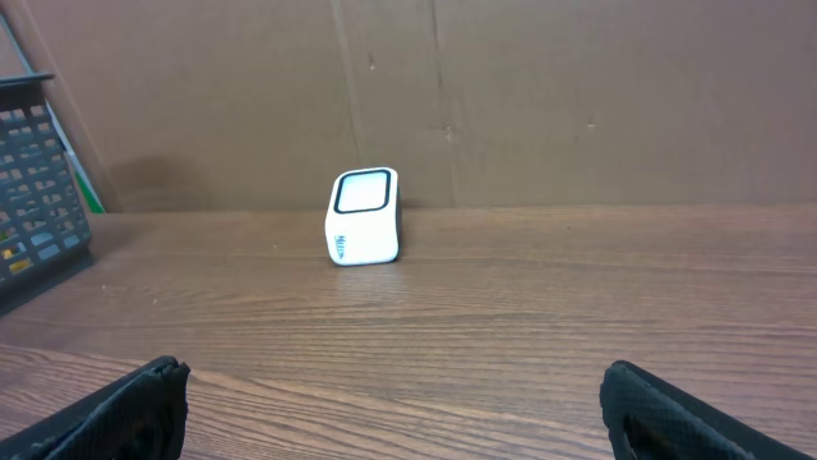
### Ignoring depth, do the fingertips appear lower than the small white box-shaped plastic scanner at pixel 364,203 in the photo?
yes

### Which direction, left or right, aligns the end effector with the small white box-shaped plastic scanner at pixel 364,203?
left

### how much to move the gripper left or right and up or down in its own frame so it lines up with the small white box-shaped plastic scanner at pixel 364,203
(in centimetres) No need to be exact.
5 centimetres to the left; 12 centimetres down

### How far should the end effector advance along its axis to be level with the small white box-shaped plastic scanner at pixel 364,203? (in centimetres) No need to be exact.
about 42 centimetres

